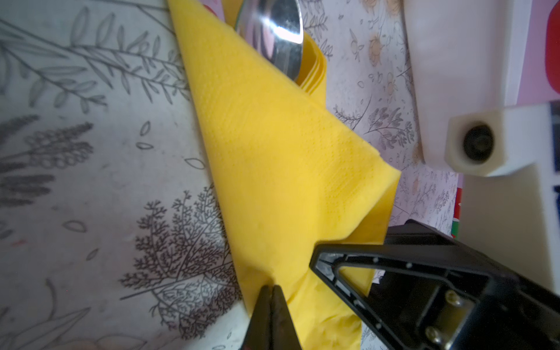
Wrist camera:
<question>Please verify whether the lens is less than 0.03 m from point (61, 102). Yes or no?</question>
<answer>no</answer>
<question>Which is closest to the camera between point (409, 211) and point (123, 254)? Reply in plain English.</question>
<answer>That's point (123, 254).</answer>
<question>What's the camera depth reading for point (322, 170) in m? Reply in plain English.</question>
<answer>Close to 0.093 m.</answer>
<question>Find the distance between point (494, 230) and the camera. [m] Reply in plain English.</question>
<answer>0.110 m from the camera.</answer>
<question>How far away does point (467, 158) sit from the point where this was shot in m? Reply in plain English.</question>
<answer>It's about 0.109 m away.</answer>
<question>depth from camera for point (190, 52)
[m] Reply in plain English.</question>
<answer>I'd say 0.066 m.</answer>
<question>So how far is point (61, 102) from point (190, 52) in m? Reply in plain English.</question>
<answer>The distance is about 0.038 m.</answer>
